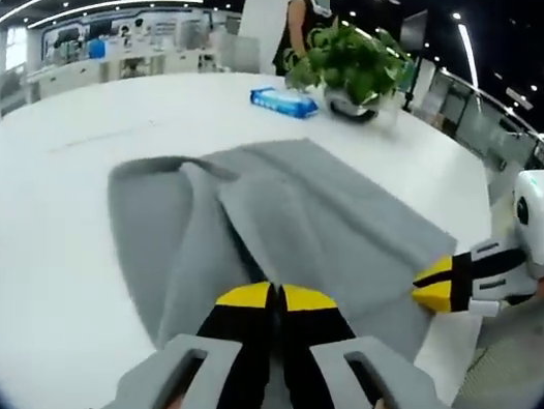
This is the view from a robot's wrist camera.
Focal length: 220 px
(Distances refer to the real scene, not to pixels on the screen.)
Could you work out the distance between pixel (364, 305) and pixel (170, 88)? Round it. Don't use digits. thirty inches
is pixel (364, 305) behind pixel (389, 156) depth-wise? no
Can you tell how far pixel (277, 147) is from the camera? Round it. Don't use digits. fourteen inches
